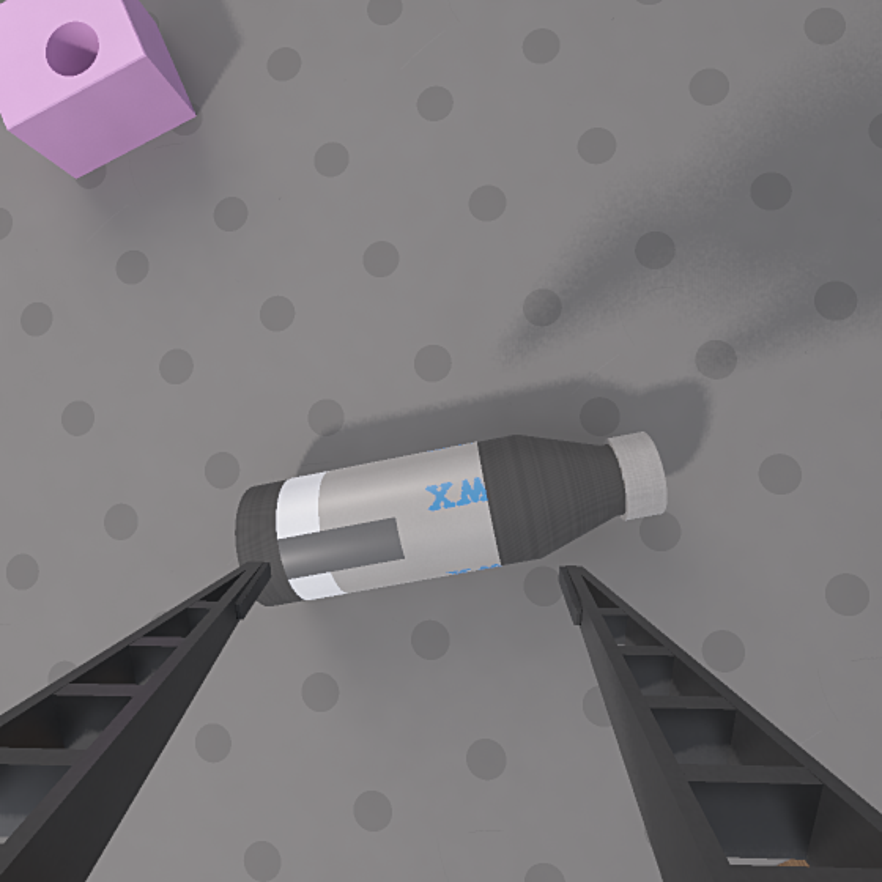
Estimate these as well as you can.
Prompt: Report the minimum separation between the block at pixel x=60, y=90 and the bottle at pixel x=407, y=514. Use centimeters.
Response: 17.0cm

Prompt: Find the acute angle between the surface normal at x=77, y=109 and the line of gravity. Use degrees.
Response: 90 deg

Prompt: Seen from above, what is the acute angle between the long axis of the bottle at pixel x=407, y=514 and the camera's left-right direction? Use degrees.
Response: 11 deg

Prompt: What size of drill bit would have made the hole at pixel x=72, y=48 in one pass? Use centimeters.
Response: 2.3cm

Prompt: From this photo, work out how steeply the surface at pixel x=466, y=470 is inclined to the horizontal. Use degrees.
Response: 35 deg

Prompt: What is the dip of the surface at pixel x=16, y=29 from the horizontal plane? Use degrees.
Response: 0 deg

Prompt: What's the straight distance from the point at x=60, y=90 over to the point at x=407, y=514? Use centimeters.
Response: 21.7cm

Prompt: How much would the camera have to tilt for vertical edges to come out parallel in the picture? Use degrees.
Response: 83 deg

